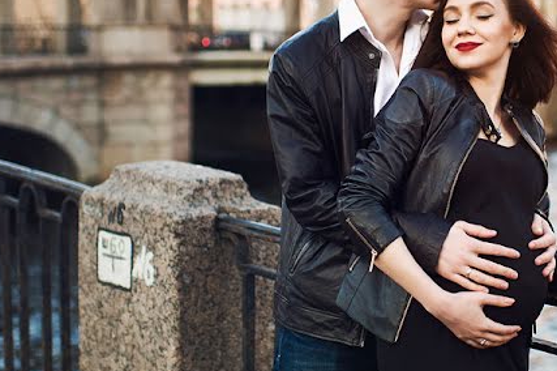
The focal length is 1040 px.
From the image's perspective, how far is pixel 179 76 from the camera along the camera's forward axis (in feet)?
83.0

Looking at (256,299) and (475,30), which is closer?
(475,30)

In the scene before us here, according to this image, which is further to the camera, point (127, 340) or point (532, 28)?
point (127, 340)

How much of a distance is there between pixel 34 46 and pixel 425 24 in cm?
2252

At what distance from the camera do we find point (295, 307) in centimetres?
258

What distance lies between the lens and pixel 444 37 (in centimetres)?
234

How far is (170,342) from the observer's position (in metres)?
3.15

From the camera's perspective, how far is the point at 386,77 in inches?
103

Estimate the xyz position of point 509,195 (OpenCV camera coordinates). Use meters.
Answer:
(0.50, 0.02, 2.22)

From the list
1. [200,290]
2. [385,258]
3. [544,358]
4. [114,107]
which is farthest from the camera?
[114,107]

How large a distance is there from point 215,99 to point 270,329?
3560 cm

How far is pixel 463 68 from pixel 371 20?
0.38 m

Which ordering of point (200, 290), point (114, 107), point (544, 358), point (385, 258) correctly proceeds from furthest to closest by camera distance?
point (114, 107) → point (544, 358) → point (200, 290) → point (385, 258)

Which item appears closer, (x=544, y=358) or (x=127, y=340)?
(x=127, y=340)

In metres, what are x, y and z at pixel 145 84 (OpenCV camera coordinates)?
(-3.11, -2.39, 24.85)

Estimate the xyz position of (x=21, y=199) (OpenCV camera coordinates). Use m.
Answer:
(-0.93, 0.05, 3.92)

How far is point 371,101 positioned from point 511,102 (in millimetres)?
381

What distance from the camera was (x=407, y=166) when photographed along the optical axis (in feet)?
7.46

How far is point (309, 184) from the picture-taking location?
8.12 ft

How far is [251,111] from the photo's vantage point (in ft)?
127

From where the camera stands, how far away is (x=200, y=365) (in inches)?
126

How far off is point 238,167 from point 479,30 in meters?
30.9

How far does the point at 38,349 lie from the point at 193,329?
9.74 meters
